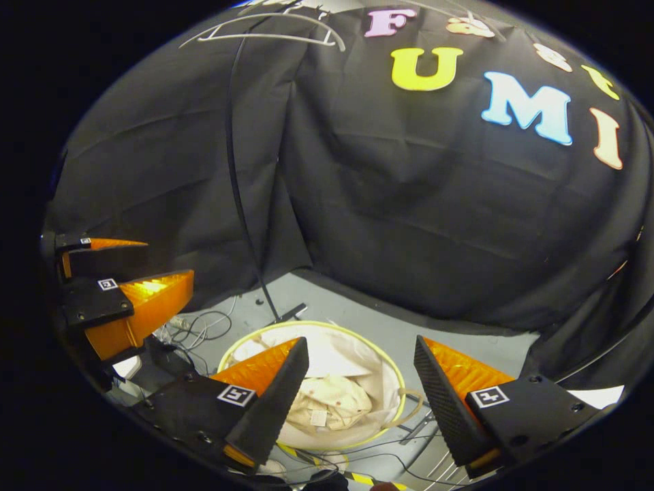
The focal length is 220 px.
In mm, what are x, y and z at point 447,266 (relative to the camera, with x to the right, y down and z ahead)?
(470, 96, 762)

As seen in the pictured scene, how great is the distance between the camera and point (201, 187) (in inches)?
33.05

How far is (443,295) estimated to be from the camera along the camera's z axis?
2.668 feet

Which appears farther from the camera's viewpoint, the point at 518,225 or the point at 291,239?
the point at 291,239

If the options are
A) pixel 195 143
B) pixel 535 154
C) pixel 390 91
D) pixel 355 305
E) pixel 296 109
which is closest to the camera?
pixel 535 154

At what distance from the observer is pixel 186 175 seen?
0.757 meters

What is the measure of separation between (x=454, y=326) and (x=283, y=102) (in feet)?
4.705

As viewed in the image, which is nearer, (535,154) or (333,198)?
(535,154)

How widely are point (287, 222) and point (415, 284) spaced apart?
711 mm

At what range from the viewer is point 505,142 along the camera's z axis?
0.465 metres

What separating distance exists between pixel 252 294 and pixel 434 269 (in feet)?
3.297

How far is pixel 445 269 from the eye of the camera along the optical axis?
0.769m

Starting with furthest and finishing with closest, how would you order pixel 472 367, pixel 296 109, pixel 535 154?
pixel 296 109 > pixel 535 154 > pixel 472 367

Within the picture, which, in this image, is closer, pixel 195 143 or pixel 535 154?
pixel 535 154

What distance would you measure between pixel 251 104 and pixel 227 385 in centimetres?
104.8

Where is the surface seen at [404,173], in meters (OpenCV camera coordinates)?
(0.271, -0.300, 0.717)

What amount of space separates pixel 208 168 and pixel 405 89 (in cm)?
86.8

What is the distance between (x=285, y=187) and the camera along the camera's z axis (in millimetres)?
1038

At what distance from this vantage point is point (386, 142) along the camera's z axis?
2.309 ft

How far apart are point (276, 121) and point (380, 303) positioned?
1.131m

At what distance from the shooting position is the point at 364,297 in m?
1.083

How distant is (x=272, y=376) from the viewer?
4.29 inches

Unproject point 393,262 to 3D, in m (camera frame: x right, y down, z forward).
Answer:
(0.279, 0.083, 0.886)
